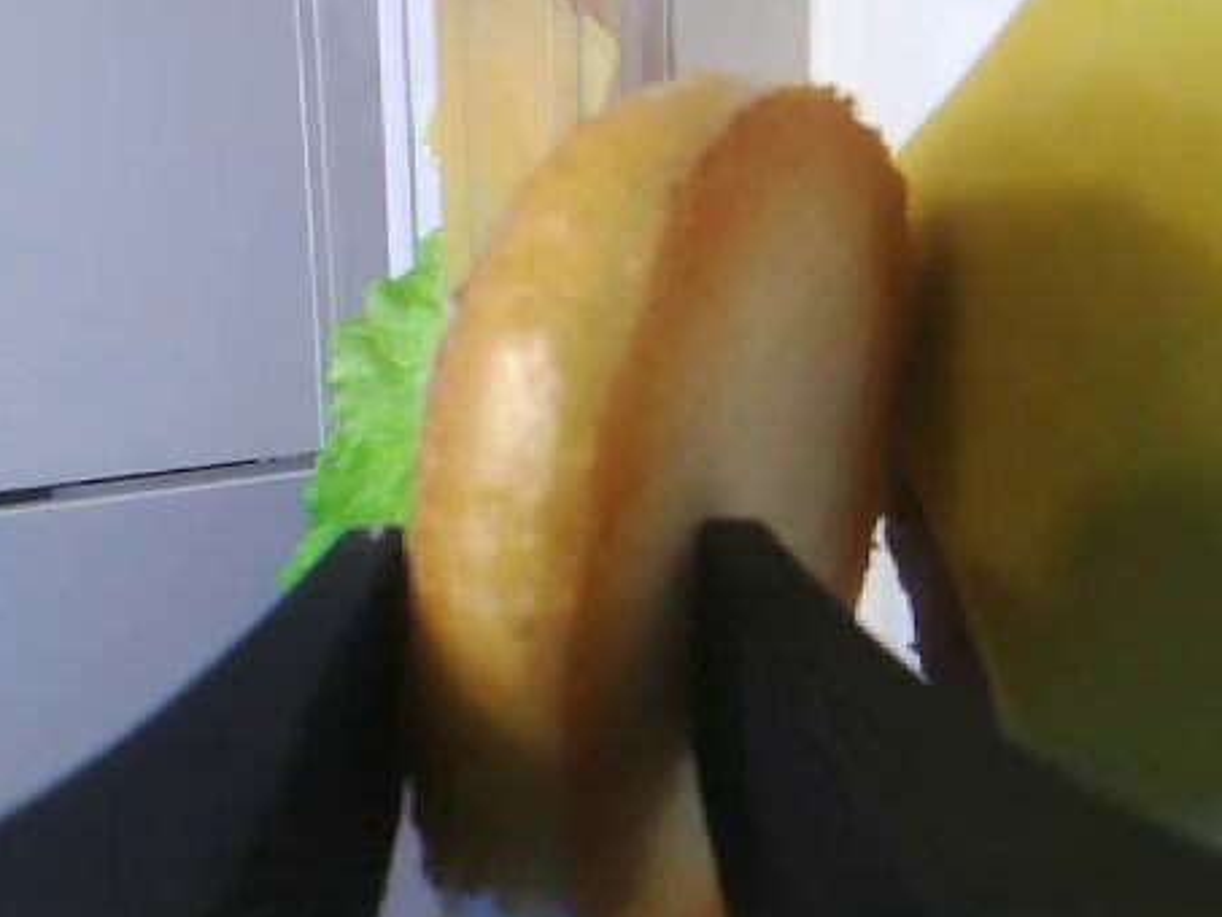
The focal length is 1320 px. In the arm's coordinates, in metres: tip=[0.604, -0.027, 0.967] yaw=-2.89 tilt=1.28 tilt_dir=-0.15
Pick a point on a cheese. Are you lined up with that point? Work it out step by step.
Cheese: pixel (1142, 511)
Where the gripper would land, going straight down: (1064, 630)
Error right in the picture ~ 0.012 m
Error up in the picture ~ 0.014 m
Picture right, in the arm's axes = (cos(yaw), sin(yaw)) = (cos(-2.89), sin(-2.89)) = (-0.969, -0.249)
Picture up, in the arm's axes = (-sin(yaw), cos(yaw)) = (0.249, -0.969)
Move = error right * picture right + error up * picture up = 0.012 * (-0.969, -0.249) + 0.014 * (0.249, -0.969) = (-0.008, -0.017) m
Target = tip + move = (0.604, -0.027) + (-0.008, -0.017) = (0.596, -0.044) m
Distance to move = sqrt((-0.008)**2 + (-0.017)**2) = 0.019 m
Lined up (within 0.02 m)? 0.019 < 0.02, so yes
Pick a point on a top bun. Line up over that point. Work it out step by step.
Top bun: pixel (643, 562)
Where the gripper would land, going straight down: (1064, 630)
Error right in the picture ~ 0.015 m (measured in the arm's xy plane; from this camera angle, the point appears left of the landing spot)
Error up in the picture ~ 0.012 m
Picture right, in the arm's axes = (cos(yaw), sin(yaw)) = (cos(-2.89), sin(-2.89)) = (-0.969, -0.249)
Picture up, in the arm's axes = (-sin(yaw), cos(yaw)) = (0.249, -0.969)
Move = error right * picture right + error up * picture up = 0.015 * (-0.969, -0.249) + 0.012 * (0.249, -0.969) = (-0.012, -0.015) m
Target = tip + move = (0.604, -0.027) + (-0.012, -0.015) = (0.592, -0.042) m
Distance to move = sqrt((-0.012)**2 + (-0.015)**2) = 0.019 m
Lined up before moving (within 0.02 m)? 0.019 < 0.02, so yes
